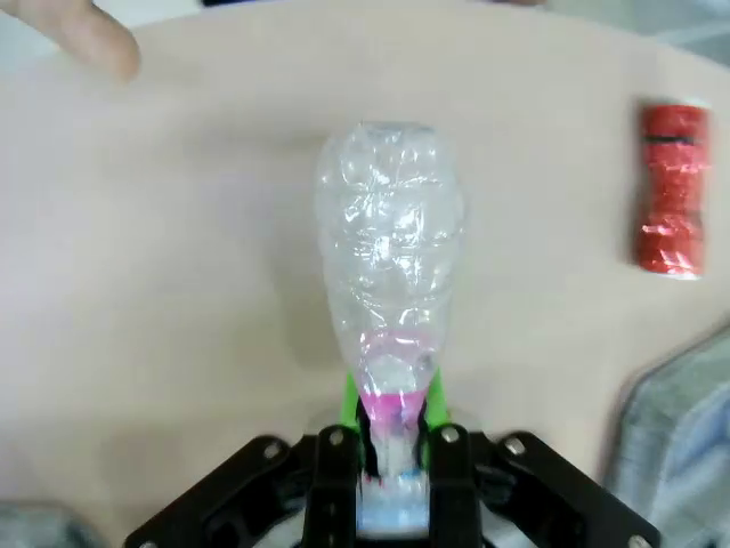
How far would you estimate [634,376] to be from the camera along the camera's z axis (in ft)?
0.967

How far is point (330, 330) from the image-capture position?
0.223 m

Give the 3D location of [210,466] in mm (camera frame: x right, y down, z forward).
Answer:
(-97, 113, 223)

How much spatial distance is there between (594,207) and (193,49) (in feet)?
0.860

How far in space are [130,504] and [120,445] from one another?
0.049 m

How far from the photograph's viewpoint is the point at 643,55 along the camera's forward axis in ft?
0.774

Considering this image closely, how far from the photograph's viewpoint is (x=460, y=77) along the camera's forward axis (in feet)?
0.685

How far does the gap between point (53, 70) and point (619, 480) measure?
48.4 centimetres

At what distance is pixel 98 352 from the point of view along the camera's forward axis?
19.3 centimetres

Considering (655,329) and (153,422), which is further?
(655,329)

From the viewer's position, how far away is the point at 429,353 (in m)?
0.124

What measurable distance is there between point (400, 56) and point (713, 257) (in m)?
0.346

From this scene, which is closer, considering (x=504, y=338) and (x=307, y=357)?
(x=307, y=357)

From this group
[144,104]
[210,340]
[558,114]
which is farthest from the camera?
[558,114]

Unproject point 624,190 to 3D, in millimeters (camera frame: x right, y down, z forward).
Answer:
(183, -65, 253)

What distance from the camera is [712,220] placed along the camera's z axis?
291 millimetres

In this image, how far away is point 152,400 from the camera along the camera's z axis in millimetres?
206

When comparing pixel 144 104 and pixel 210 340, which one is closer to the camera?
pixel 144 104

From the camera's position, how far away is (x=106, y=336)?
19.3 cm

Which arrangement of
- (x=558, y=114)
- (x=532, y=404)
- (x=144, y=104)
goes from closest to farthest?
(x=144, y=104)
(x=558, y=114)
(x=532, y=404)

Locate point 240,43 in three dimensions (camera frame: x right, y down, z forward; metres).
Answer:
(-0.066, -0.120, 0.179)

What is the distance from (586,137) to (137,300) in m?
0.289

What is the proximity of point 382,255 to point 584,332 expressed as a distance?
0.715 ft
